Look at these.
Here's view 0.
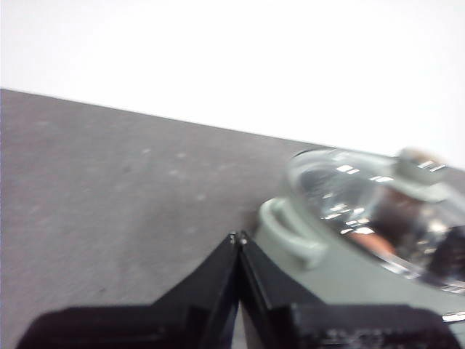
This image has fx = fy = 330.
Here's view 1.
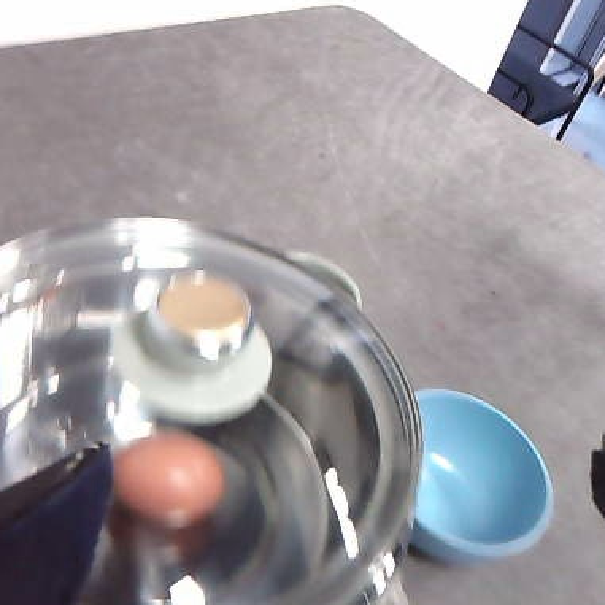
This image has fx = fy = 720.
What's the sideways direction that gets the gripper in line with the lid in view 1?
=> left
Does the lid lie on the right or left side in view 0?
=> right
